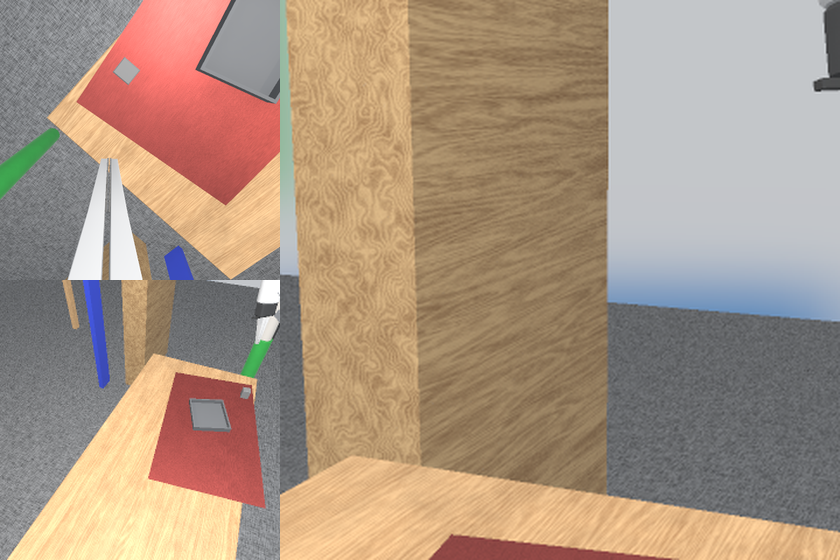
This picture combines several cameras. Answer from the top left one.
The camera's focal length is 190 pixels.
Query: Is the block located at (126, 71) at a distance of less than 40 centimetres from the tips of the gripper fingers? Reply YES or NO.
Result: YES
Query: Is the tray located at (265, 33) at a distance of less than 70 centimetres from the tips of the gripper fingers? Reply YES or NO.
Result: YES
